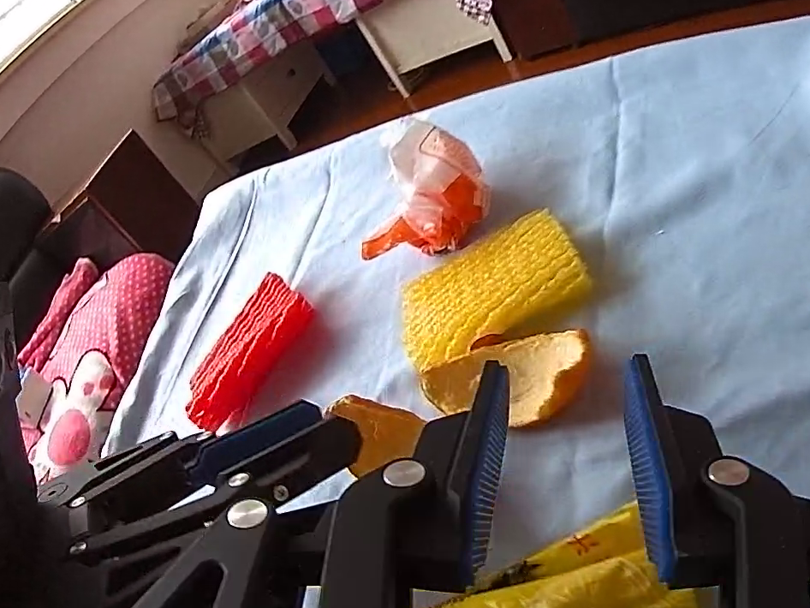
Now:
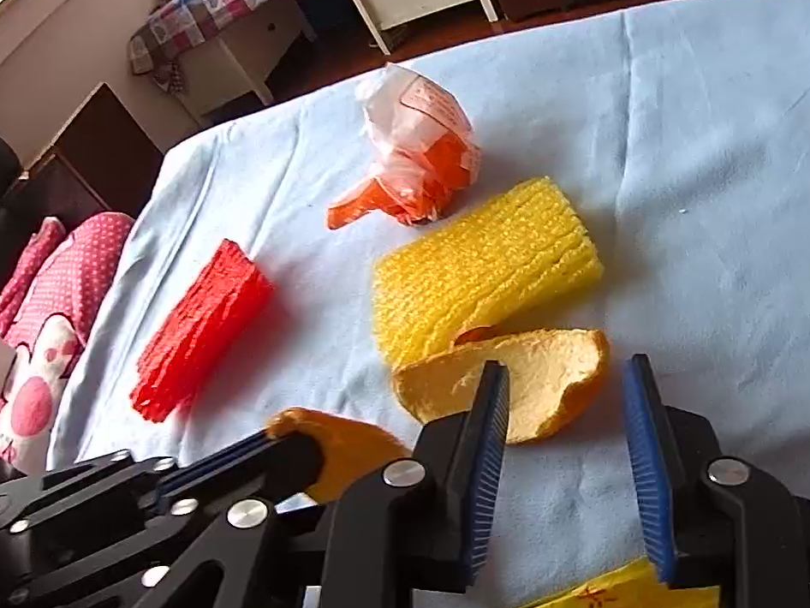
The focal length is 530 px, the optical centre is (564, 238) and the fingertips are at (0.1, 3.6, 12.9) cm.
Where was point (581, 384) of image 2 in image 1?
[569, 370]
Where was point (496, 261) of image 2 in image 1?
[503, 280]
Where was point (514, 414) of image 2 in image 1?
[518, 405]
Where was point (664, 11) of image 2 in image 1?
[648, 57]
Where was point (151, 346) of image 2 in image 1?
[204, 366]
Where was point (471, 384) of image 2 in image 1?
[476, 384]
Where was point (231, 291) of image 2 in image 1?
[277, 316]
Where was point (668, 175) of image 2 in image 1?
[648, 203]
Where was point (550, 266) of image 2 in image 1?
[547, 282]
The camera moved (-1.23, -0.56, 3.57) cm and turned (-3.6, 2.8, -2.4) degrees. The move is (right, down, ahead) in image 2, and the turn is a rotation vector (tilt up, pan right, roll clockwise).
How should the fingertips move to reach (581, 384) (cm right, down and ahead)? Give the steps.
Same point in image 1: (569, 370)
Lens distortion: small
Without the rotation = (569, 370) rotated by (3.6, -2.8, 2.4) degrees = (538, 335)
Disparity in y = 335 - 384 = -49 px
Pixels from centre = 335 - 238 = 97 px
Depth = (focal length * move down - pixels from centre * move ahead) / disparity = (530 * (-0.56) - 97 * 3.57) / (-49) = (-296.8 - 346.29) / (-49) = -643.09 / (-49) = 13.1 cm
Right of the camera = (x - centre x) * depth / focal length = (581 - 564) * 13.1 / 530 = 0.4 cm
Down from the camera = (y - centre y) * depth / focal length = (384 - 238) * 13.1 / 530 = 3.6 cm
Offset = (right, down, depth) - fingertips = (0.4, 3.6, 13.1) - (0.1, 3.6, 12.9) = (0.3, 0.0, 0.2) cm
Between the fingers? yes
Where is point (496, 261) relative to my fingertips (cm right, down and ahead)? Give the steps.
Same point in image 1: (503, 280)
Lens distortion: small
Without the rotation = (503, 280) rotated by (3.6, -2.8, 2.4) degrees = (476, 244)
Disparity in x = 476 - 496 = -20 px
Pixels from centre = 476 - 564 = -88 px
Depth = (focal length * move right - pixels from centre * move ahead) / disparity = (530 * (-1.23) - (-88) * 3.57) / (-20) = (-651.9 - (-314.16)) / (-20) = -337.74 / (-20) = 16.9 cm
Right of the camera = (x - centre x) * depth / focal length = (496 - 564) * 16.9 / 530 = -2.2 cm
Down from the camera = (y - centre y) * depth / focal length = (261 - 238) * 16.9 / 530 = 0.7 cm
Offset = (right, down, depth) - fingertips = (-2.2, 0.7, 16.9) - (0.1, 3.6, 12.9) = (-2.3, -2.9, 4.0) cm
Between the fingers? no
